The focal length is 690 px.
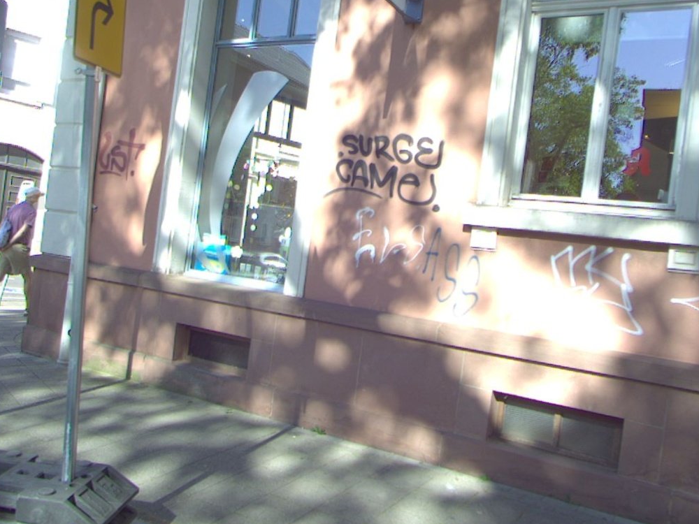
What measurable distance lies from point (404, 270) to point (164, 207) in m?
2.32

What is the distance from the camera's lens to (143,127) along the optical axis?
604cm

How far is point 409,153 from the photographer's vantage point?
4.79m

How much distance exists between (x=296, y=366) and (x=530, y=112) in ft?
7.77

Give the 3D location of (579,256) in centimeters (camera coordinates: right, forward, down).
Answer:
(140, 420, -4)

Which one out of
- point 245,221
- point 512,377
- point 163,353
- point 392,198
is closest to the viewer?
point 512,377

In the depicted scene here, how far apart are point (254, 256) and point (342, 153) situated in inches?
190

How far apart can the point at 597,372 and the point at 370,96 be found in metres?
2.38

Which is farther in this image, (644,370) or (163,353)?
(163,353)

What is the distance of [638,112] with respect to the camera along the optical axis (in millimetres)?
4299

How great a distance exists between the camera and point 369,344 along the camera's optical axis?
480 centimetres

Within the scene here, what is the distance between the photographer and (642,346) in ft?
13.1

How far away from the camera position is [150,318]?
5.79m

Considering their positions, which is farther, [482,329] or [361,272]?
[361,272]

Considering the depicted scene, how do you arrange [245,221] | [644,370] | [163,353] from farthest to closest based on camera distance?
[245,221] > [163,353] > [644,370]

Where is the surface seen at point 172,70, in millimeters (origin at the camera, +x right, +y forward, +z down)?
(-1527, 5939, -1590)

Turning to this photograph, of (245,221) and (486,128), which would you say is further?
(245,221)

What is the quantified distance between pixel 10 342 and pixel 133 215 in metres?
2.20

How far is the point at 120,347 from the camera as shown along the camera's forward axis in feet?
19.4

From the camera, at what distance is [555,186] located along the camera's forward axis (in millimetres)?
7653

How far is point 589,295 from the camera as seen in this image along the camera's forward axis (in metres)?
4.15

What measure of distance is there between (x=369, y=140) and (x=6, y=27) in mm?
2437

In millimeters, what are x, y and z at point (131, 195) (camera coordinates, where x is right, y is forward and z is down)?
(-1979, 6233, -578)
